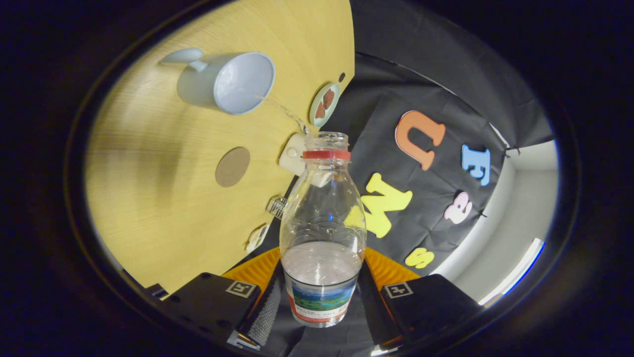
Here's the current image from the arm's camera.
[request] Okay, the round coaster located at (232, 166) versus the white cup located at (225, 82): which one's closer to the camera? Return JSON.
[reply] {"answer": "white cup"}
